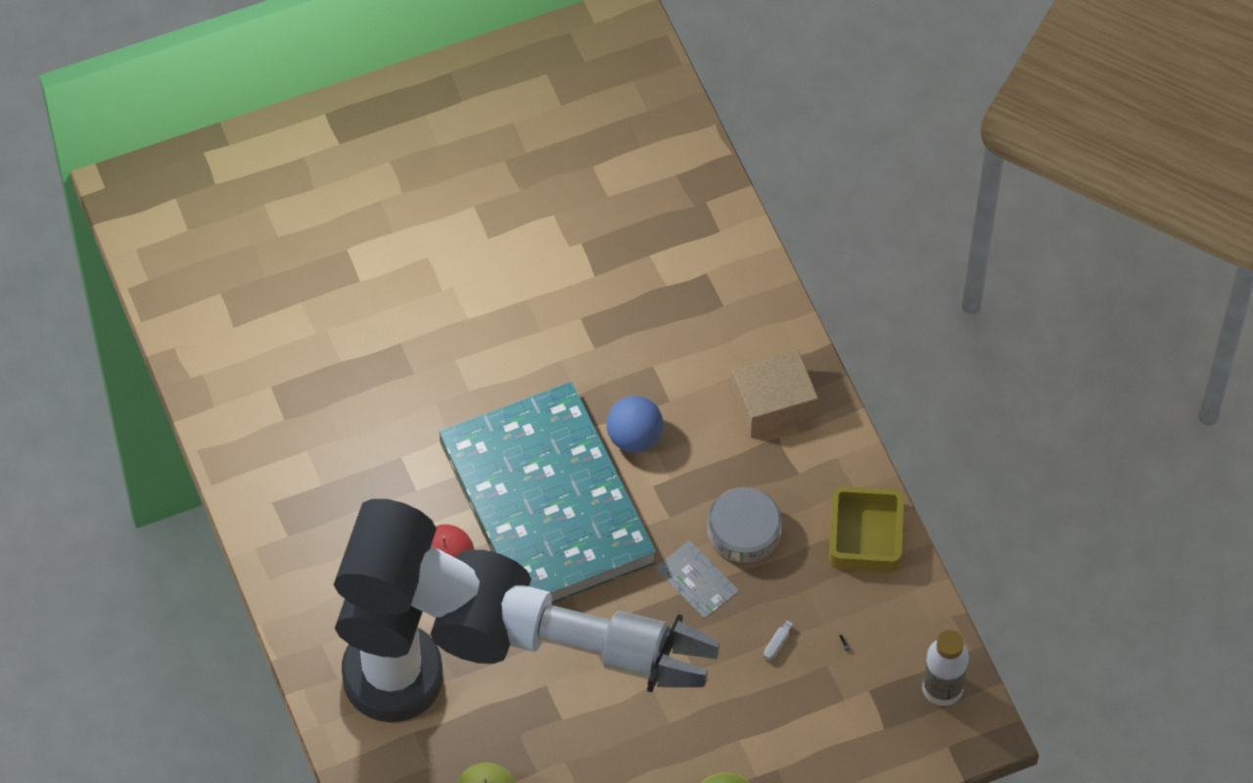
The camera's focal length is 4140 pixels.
the can located at (744, 525) observed depth (m) = 4.76
camera-to-tray located at (866, 529) distance (m) = 4.79
depth to the book located at (548, 492) (m) = 4.78
the can located at (744, 525) ↔ the book located at (548, 492) distance (m) = 0.23
